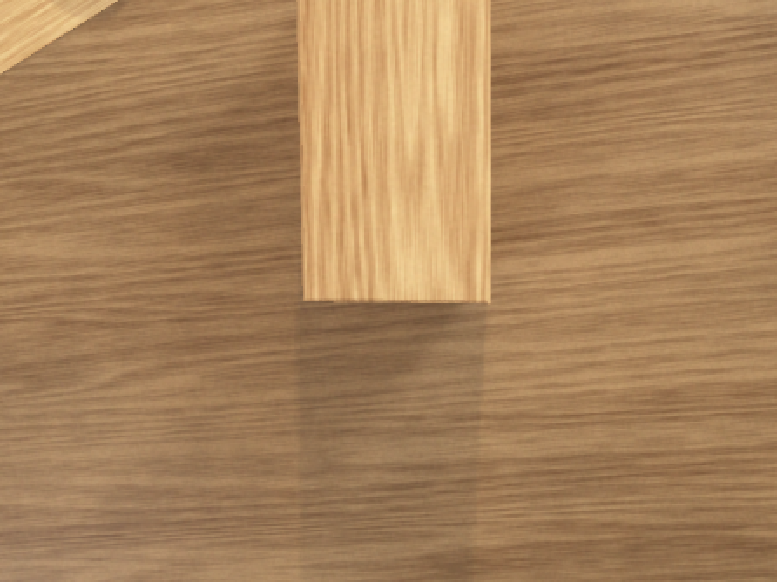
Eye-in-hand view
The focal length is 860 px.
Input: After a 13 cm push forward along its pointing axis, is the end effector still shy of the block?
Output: Yes
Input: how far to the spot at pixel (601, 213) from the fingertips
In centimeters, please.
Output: Approx. 24.9 cm
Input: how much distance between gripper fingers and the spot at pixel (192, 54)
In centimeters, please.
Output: Approx. 27.1 cm
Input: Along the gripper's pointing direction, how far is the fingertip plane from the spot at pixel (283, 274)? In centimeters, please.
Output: Approx. 23.9 cm
